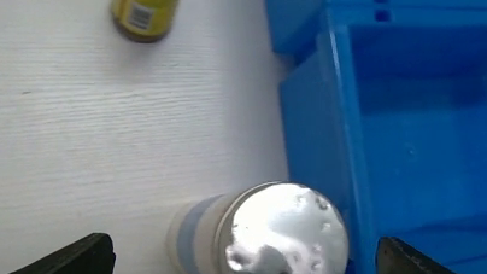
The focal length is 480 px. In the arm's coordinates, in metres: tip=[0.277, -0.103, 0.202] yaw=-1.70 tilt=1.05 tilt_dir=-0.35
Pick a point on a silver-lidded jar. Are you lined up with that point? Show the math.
Silver-lidded jar: pixel (265, 245)
Spot straight below the gripper: (156, 250)
Offset right in the picture: about 0.024 m
Offset up in the picture: about 0.000 m
Picture right, in the arm's axes = (cos(yaw), sin(yaw)) = (cos(-1.70), sin(-1.70)) = (-0.129, -0.992)
Picture up, in the arm's axes = (-sin(yaw), cos(yaw)) = (0.992, -0.129)
Move = offset right * picture right + offset up * picture up = 0.024 * (-0.129, -0.992) + 0.000 * (0.992, -0.129) = (-0.003, -0.024) m
Target = tip + move = (0.277, -0.103) + (-0.003, -0.024) = (0.274, -0.127) m
Distance to move = sqrt((-0.003)^2 + (-0.024)^2) = 0.024 m
Lined up (within 0.02 m)? 0.024 >= 0.02, so no
